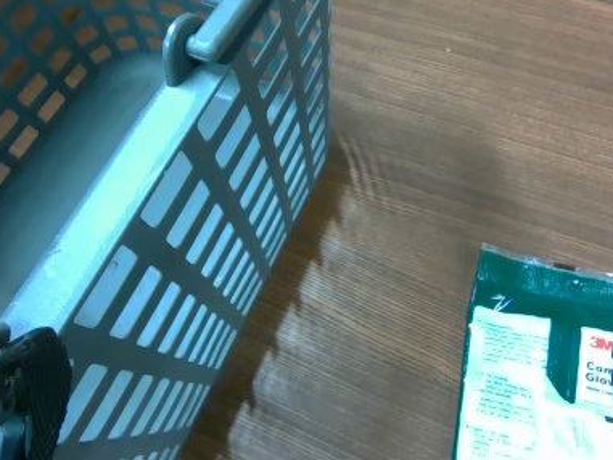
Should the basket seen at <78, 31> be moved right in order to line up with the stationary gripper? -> Yes
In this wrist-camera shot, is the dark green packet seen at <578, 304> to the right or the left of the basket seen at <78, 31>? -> Right
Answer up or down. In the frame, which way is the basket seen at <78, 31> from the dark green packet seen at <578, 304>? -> Up
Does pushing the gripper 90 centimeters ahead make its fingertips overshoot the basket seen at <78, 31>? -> Yes
